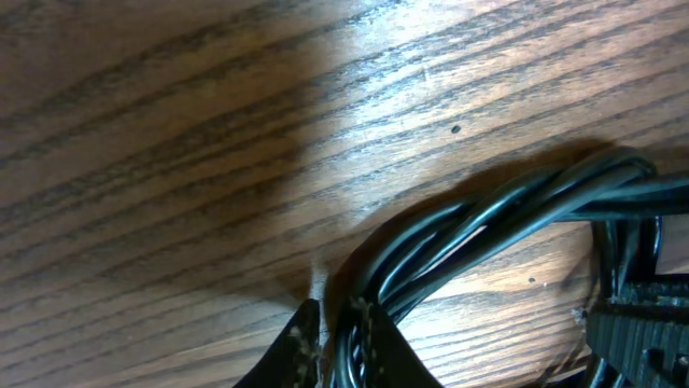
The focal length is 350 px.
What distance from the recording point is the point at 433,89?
8.3 centimetres

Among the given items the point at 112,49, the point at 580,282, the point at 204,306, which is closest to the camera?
the point at 112,49

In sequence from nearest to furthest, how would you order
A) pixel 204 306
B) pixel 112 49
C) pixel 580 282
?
pixel 112 49 → pixel 204 306 → pixel 580 282

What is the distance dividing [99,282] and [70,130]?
0.038m

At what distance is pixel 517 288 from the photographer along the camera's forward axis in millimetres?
114

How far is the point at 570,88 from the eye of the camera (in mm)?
89

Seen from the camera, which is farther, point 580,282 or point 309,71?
point 580,282

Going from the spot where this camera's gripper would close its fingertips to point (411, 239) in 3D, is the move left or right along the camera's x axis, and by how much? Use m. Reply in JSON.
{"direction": "right", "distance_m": 0.019}

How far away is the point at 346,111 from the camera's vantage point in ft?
0.266

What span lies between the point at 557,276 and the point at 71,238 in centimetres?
14.0

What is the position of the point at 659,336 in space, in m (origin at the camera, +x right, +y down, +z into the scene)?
(0.085, 0.038, 0.094)

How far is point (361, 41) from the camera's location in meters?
0.076

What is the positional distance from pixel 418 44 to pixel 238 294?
7.8 centimetres

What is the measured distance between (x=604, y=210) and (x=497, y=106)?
0.044 m

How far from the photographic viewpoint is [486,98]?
0.086 m

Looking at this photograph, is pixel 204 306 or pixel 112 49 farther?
pixel 204 306

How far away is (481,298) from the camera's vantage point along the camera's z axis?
11.3 centimetres

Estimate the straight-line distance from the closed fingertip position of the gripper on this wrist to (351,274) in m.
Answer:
0.012

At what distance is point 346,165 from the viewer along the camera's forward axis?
8.6 cm

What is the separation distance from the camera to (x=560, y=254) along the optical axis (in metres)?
0.112

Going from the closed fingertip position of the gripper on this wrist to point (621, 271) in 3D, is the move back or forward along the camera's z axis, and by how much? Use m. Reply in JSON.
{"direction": "forward", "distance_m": 0.019}

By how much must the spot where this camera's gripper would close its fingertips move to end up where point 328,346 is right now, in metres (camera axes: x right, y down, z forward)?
(-0.004, 0.013, 0.012)

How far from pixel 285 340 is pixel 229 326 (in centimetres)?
3.7

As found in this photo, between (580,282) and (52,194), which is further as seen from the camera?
(580,282)

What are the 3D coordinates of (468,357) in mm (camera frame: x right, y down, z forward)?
(44, 58, 123)

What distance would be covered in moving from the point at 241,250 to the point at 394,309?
0.045m

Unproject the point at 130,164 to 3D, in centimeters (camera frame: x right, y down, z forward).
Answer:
(-4.7, -0.7, 7.7)
